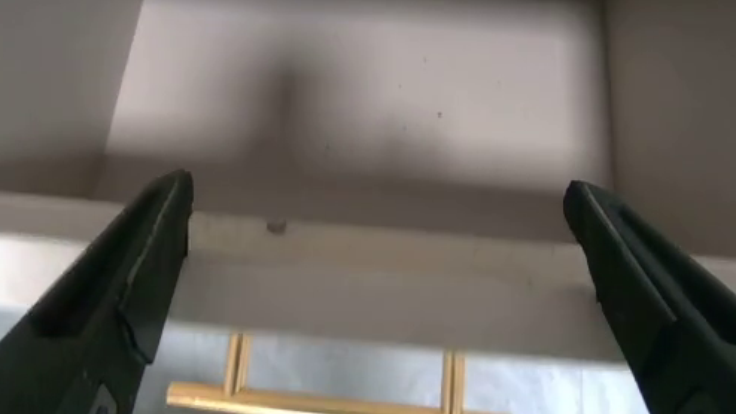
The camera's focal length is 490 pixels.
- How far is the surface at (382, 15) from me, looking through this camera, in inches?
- 12.7 in
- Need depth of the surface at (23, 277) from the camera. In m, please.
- 0.122 m
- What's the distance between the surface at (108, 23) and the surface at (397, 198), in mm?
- 199 mm
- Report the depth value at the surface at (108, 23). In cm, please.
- 27.8 cm
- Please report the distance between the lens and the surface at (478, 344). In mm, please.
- 124 mm
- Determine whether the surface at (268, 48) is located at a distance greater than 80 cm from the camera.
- no
